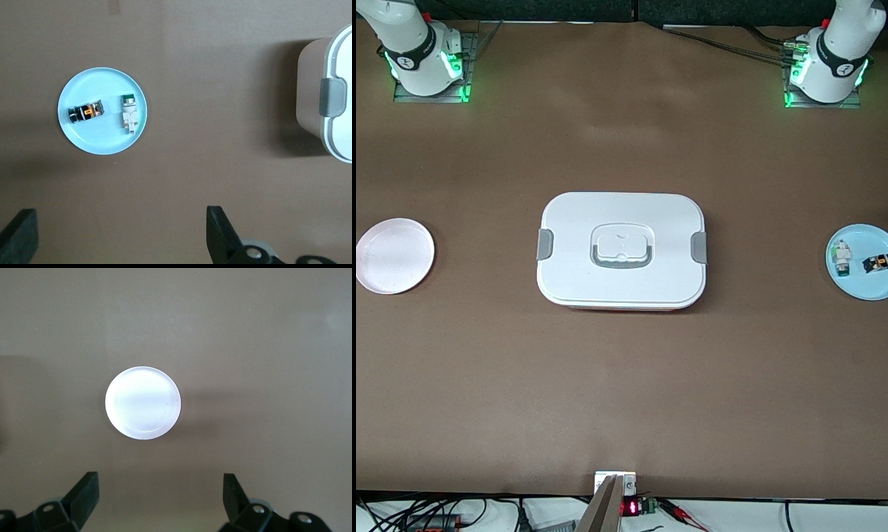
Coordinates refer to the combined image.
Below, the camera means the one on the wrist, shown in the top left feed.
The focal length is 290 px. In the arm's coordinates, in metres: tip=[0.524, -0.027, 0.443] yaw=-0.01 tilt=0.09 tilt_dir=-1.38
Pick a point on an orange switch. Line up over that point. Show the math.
Orange switch: pixel (87, 113)
Spot straight below the gripper: (133, 100)
Gap right in the picture ≈ -0.095 m
Gap up in the picture ≈ -0.024 m
Picture right, in the arm's axes = (cos(yaw), sin(yaw)) = (cos(-0.01), sin(-0.01)) = (1.000, -0.010)
Picture up, in the arm's axes = (-sin(yaw), cos(yaw)) = (0.010, 1.000)
Move = gap right · picture right + gap up · picture up = -0.095 · (1.000, -0.010) + (-0.024) · (0.010, 1.000) = (-0.095, -0.023) m
New position = tip + move = (0.524, -0.027) + (-0.095, -0.023) = (0.429, -0.050) m
Length of the move = √((-0.095)² + (-0.023)²) = 0.098 m
Already lined up (within 0.02 m)? 0.098 ≥ 0.02, so no
